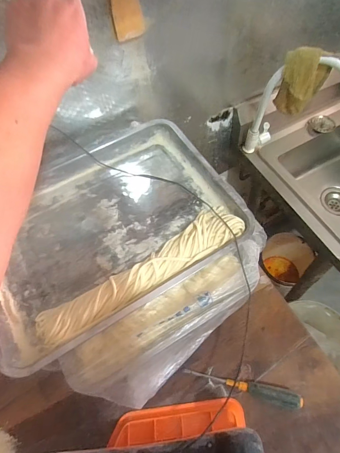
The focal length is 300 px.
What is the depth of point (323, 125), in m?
0.916
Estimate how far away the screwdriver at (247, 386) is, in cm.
47.8
